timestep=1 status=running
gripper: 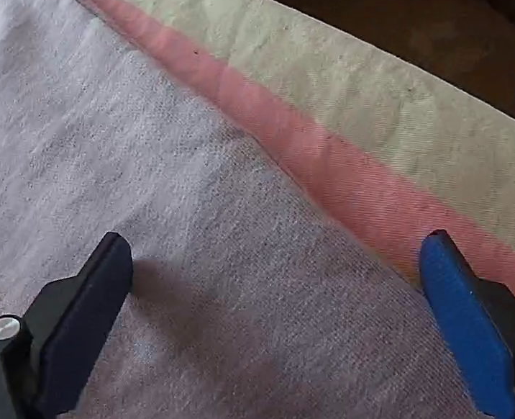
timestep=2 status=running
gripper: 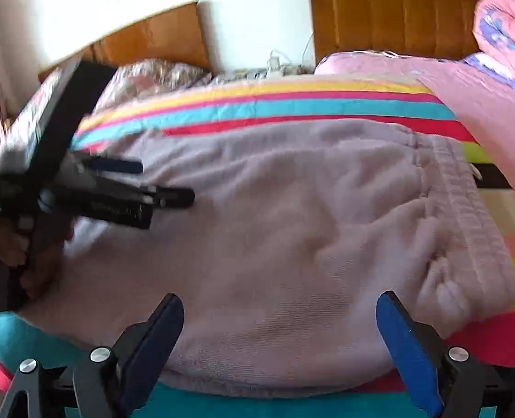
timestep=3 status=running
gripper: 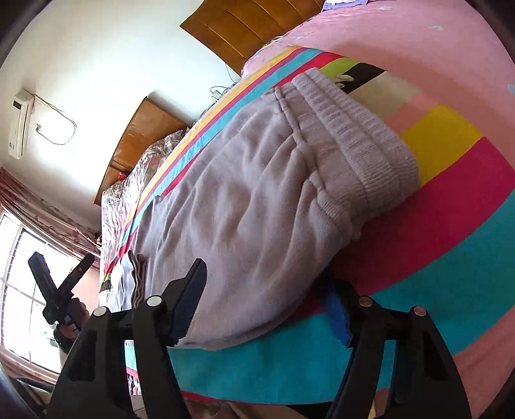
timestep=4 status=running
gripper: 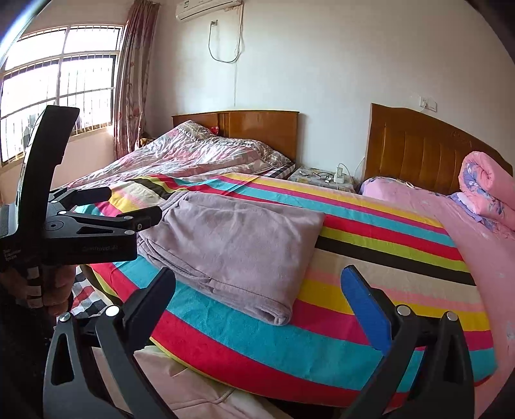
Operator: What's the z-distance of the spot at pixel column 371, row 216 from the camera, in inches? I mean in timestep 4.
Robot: Around 18.8in.
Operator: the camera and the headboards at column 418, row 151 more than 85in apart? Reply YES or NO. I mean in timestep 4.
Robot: NO
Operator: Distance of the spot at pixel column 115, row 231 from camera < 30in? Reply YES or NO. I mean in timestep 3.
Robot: NO
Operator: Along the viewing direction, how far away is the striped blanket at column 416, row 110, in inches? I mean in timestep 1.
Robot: Roughly 5.6in.
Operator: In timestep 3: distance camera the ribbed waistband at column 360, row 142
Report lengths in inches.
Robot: The ribbed waistband at column 360, row 142 sits about 3.9in away.
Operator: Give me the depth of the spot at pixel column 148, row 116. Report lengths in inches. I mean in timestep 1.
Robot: The depth is 5.8in.
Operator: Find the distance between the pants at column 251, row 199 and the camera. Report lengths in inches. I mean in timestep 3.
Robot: Approximately 5.7in.
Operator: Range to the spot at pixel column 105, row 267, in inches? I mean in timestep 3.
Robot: I'd say 53.7in.
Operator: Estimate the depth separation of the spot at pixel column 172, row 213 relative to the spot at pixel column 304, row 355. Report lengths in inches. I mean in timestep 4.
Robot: Looks like 7.3in.
